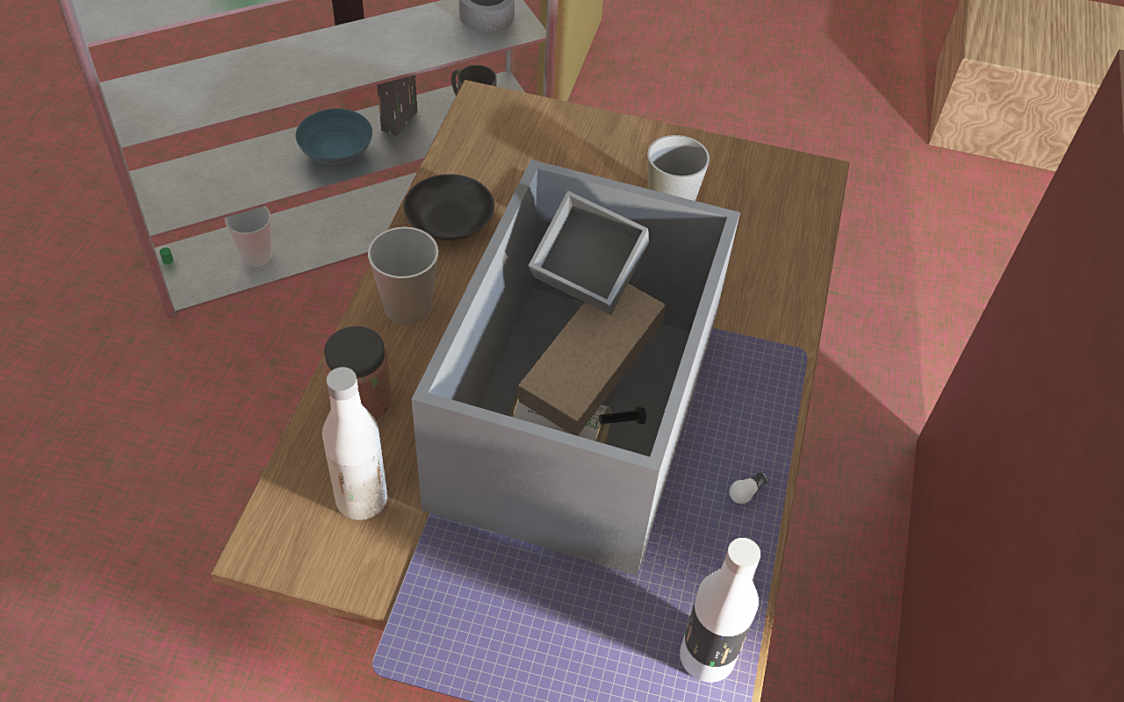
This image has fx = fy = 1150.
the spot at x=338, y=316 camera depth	2.4 metres
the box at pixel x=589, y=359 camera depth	1.3 metres
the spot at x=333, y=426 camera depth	1.2 metres
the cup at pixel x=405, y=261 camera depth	1.5 metres
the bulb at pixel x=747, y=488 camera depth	1.3 metres
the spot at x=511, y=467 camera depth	1.2 metres
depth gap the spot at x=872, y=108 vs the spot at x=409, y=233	1.4 metres
